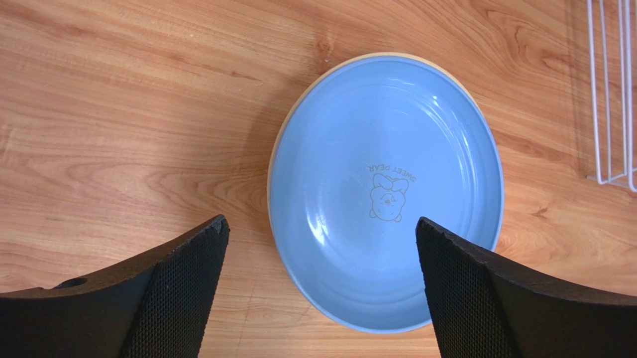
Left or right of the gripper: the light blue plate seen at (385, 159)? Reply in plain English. Relative to the gripper, the light blue plate seen at (385, 159) is on the right.
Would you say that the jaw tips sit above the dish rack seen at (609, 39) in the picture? No.
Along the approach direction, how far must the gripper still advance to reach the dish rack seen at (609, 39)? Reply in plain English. In the gripper's forward direction, the gap from the tips to the dish rack seen at (609, 39) measures 27.6 cm.
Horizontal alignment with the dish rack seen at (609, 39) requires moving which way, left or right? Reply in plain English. To reach the dish rack seen at (609, 39), the hand has to go right.
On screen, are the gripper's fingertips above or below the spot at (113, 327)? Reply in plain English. The gripper's fingertips appear above the spot at (113, 327) in the image.
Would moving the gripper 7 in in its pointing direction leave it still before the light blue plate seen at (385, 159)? no
